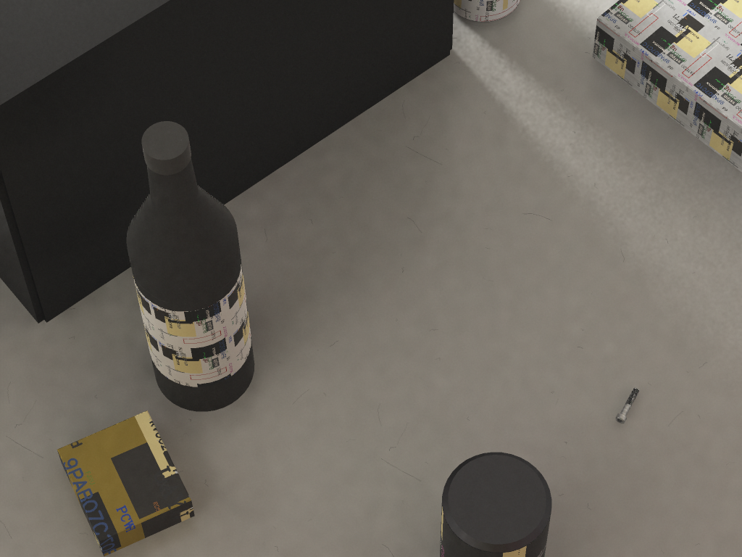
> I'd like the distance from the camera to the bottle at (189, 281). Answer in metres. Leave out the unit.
1.37
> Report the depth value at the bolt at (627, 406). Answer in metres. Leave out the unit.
1.53
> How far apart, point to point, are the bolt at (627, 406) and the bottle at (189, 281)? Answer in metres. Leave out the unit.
0.36
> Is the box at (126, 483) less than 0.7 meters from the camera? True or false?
False
